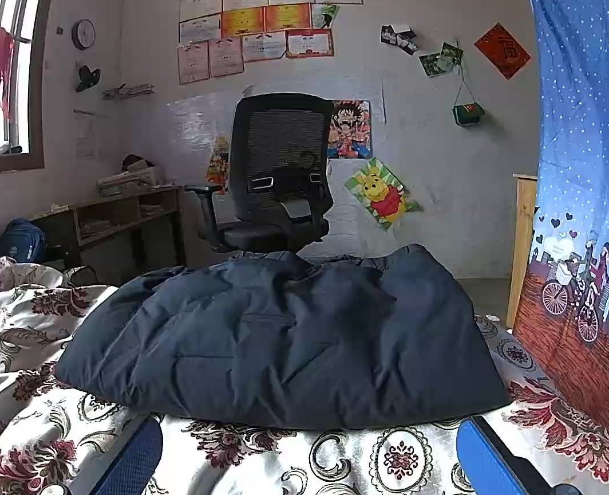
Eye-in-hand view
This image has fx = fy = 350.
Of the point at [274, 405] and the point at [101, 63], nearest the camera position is the point at [274, 405].
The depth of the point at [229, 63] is 1.97 m.
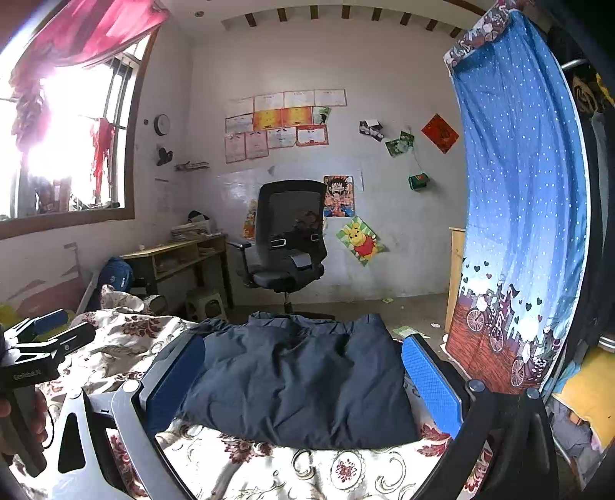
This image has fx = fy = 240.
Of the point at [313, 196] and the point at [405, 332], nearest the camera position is the point at [313, 196].
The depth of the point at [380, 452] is 0.28 m.
